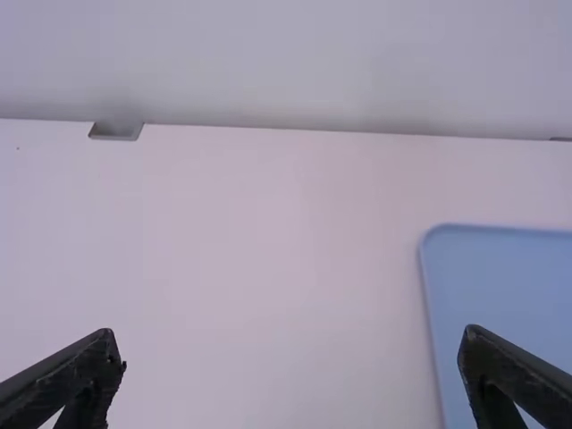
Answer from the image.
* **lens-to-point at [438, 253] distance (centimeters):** 34.6
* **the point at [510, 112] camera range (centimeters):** 42.9
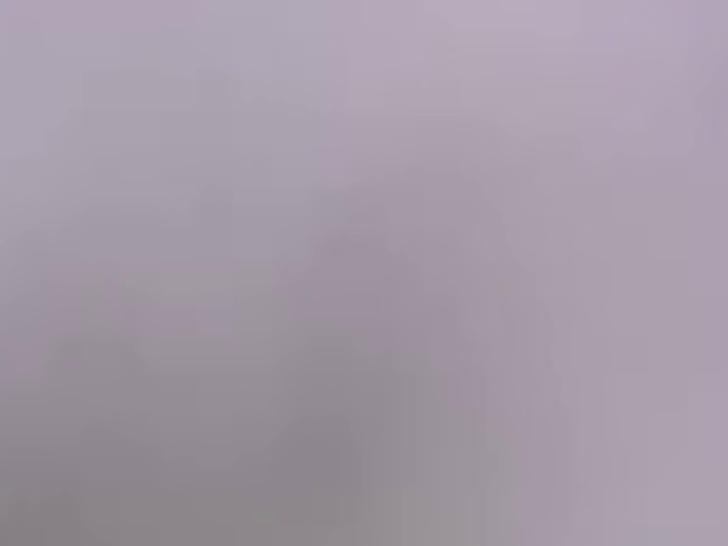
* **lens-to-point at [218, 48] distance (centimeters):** 18.6
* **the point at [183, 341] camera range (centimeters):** 18.2
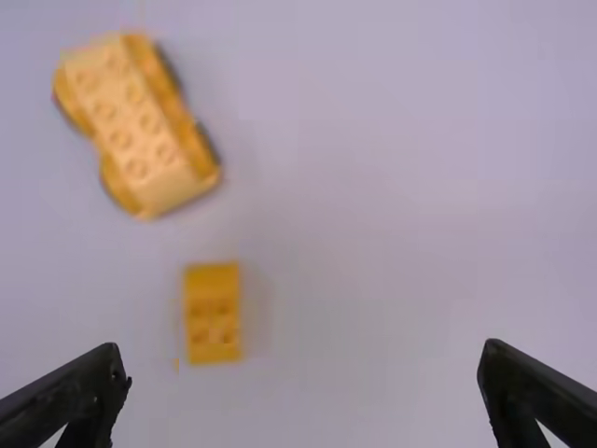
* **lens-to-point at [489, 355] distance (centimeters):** 9.0
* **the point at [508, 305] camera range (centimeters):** 25.7
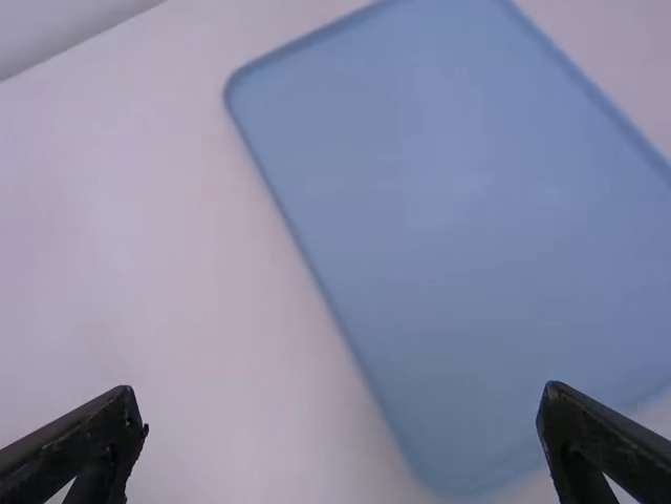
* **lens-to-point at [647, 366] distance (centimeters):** 26.8
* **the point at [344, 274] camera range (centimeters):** 31.2
